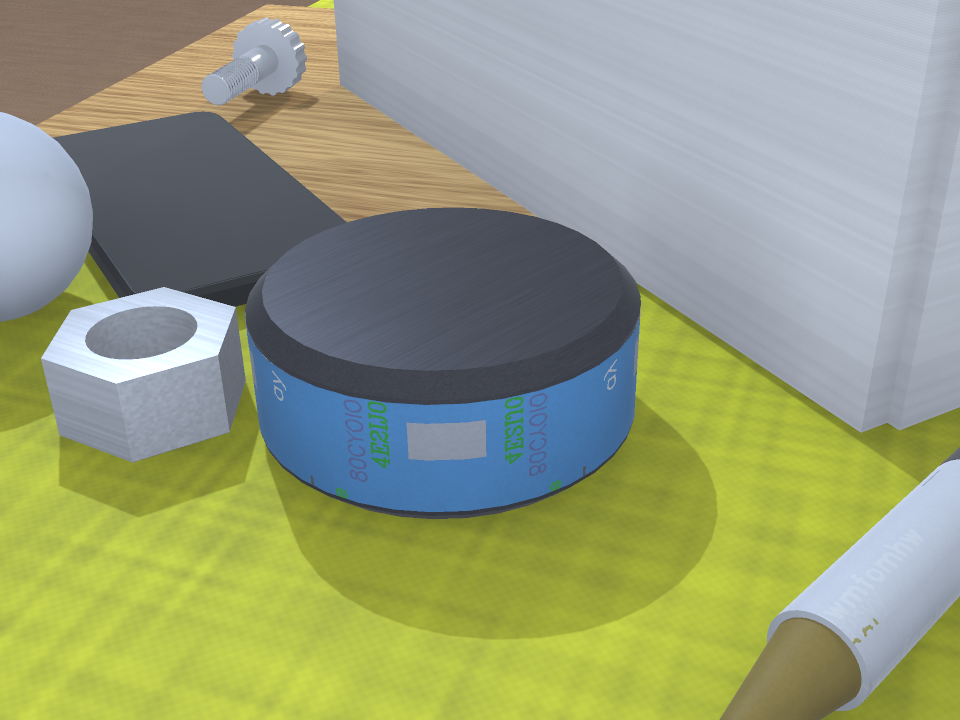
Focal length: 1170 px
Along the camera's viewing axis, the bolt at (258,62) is 44.6 cm out.
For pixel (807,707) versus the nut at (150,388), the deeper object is the nut at (150,388).
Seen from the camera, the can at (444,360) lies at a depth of 22.1 cm.
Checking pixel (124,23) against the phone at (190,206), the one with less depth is the phone at (190,206).
